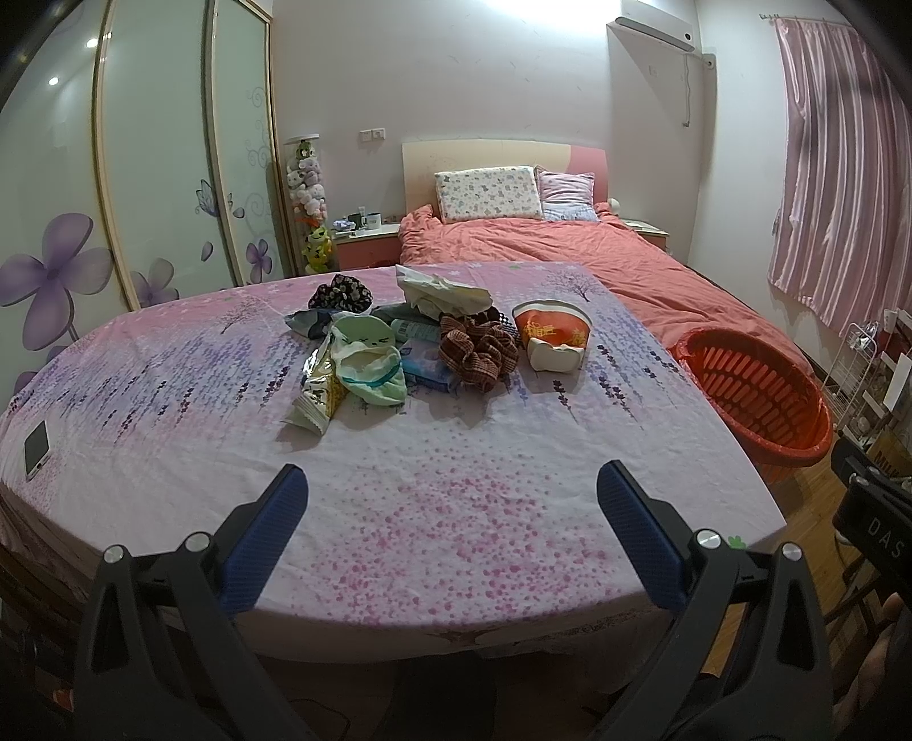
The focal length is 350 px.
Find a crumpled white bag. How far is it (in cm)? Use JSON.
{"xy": [442, 291], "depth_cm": 34.0}
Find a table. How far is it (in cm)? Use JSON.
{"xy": [456, 502], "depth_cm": 22.9}
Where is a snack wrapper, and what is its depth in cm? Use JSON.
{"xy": [317, 394], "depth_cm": 30.0}
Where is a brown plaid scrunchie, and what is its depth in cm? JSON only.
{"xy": [479, 351], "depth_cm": 32.6}
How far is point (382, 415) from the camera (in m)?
0.302
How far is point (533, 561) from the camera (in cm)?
19.0
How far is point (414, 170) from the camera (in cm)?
200.4
